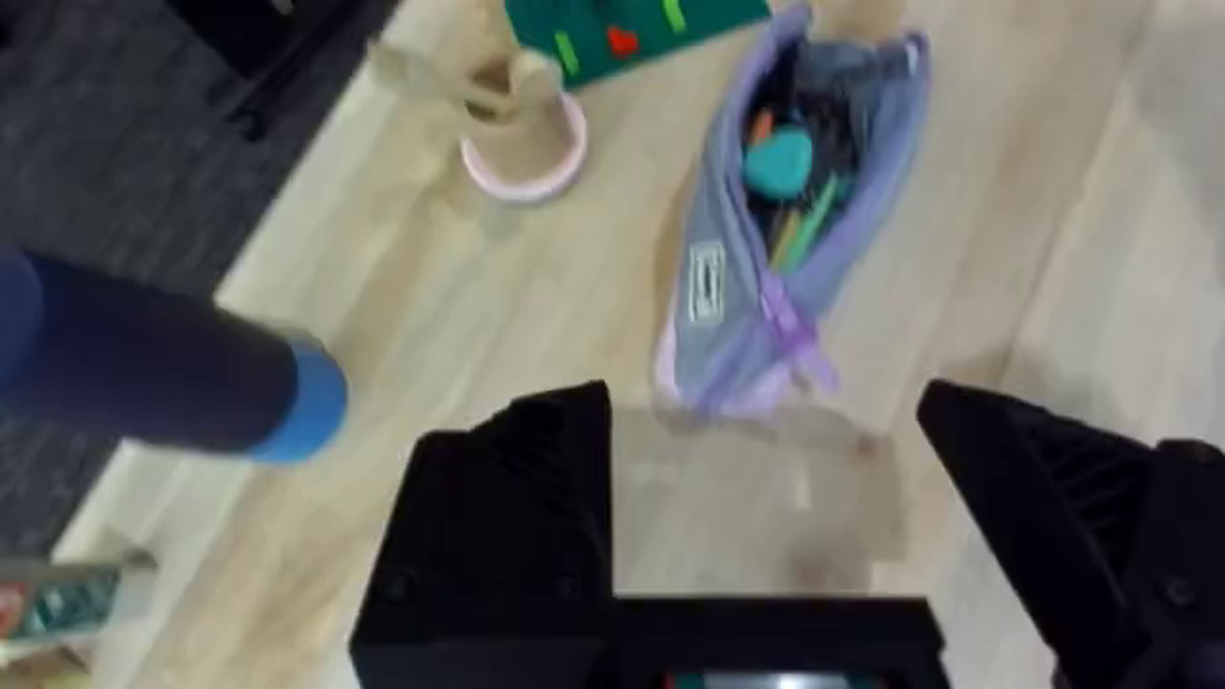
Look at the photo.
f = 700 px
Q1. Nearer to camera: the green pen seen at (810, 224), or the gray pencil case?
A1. the gray pencil case

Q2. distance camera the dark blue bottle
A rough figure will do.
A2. approx. 248 mm

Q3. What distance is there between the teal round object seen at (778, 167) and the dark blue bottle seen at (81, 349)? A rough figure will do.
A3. approx. 328 mm

